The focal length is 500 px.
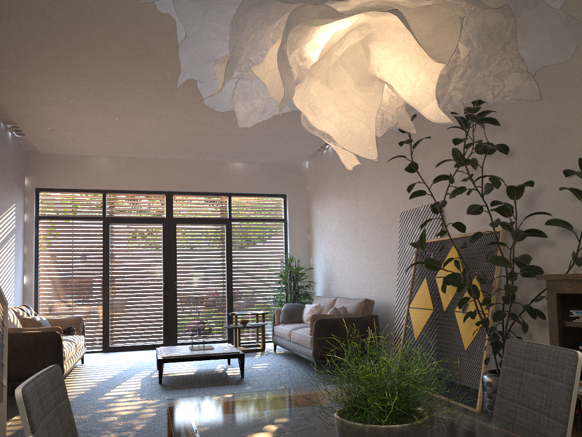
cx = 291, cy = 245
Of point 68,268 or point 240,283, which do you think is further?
point 240,283

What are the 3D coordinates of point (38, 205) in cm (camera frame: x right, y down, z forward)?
(-442, -71, 880)

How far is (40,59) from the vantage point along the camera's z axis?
4.99m

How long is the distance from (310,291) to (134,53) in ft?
19.9

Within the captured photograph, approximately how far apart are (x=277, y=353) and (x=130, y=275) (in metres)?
3.13

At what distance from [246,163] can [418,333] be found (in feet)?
18.0

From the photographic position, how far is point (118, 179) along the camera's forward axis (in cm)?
910

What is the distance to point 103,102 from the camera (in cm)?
620

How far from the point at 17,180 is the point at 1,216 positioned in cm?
117

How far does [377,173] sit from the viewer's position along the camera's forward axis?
710 centimetres

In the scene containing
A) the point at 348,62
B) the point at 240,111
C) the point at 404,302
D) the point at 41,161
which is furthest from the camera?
the point at 41,161

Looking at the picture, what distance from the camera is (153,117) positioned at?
679cm

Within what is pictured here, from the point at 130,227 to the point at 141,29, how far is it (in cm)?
531

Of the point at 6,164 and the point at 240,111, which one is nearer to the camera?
the point at 240,111

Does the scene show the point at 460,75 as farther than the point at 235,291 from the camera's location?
No

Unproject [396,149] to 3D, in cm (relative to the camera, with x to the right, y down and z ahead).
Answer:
(138, -126, 655)

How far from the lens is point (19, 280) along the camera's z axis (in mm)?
8257

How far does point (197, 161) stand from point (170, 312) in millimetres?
2874

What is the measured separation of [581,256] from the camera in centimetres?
379

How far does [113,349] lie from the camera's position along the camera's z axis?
8.95 metres

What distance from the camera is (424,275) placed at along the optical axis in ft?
18.5

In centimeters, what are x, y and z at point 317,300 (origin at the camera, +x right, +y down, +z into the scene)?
(44, 91, 838)

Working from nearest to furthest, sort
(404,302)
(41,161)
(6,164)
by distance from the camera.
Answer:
(404,302)
(6,164)
(41,161)
